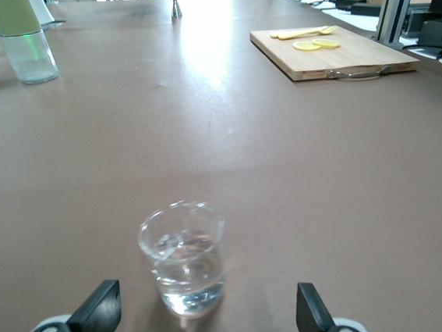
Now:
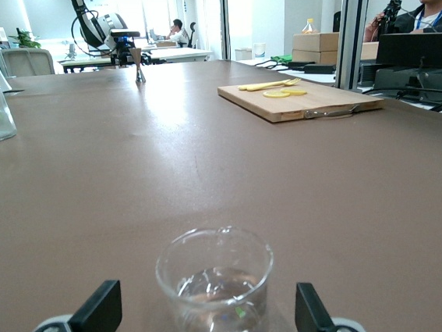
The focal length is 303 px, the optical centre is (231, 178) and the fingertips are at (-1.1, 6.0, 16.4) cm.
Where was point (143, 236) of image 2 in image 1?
[152, 189]
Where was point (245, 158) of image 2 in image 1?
[256, 120]
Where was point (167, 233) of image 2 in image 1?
[173, 189]
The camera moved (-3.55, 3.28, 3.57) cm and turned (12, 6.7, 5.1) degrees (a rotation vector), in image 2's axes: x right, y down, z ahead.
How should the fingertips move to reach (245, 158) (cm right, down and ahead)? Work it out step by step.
Match in image 1: (256, 120)
Lens distortion: small
Without the rotation = (256, 120) rotated by (-12, -6.7, -5.1) degrees = (218, 184)
Shift in x = 218 - 245 = -27 px
Pixels from centre = 218 - 231 = -13 px
Depth = (focal length × move right - pixels from centre × move ahead) / shift = (303 × (-3.55) - (-13) × 3.57) / (-27) = (-1075.65 - (-46.41)) / (-27) = -1029.24 / (-27) = 38.1 cm
Right of the camera = (x - centre x) × depth / focal length = (245 - 231) × 38.1 / 303 = 1.8 cm
Down from the camera = (y - centre y) × depth / focal length = (158 - 178) × 38.1 / 303 = -2.5 cm
Offset = (right, down, depth) - fingertips = (1.8, -2.5, 38.1) - (-1.1, 6.0, 16.4) = (2.9, -8.5, 21.7) cm
Would closing now pinch that exact spot? no
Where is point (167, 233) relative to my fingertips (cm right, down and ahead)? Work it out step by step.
Match in image 1: (173, 189)
Lens distortion: small
Without the rotation = (173, 189) rotated by (-12, -6.7, -5.1) degrees = (137, 263)
Shift in x = 137 - 167 = -30 px
Pixels from centre = 137 - 231 = -94 px
Depth = (focal length × move right - pixels from centre × move ahead) / shift = (303 × (-3.55) - (-94) × 3.57) / (-30) = (-1075.65 - (-335.58)) / (-30) = -740.07 / (-30) = 24.7 cm
Right of the camera = (x - centre x) × depth / focal length = (167 - 231) × 24.7 / 303 = -5.2 cm
Down from the camera = (y - centre y) × depth / focal length = (233 - 178) × 24.7 / 303 = 4.5 cm
Offset = (right, down, depth) - fingertips = (-5.2, 4.5, 24.7) - (-1.1, 6.0, 16.4) = (-4.1, -1.5, 8.3) cm
Would closing now pinch that exact spot? no
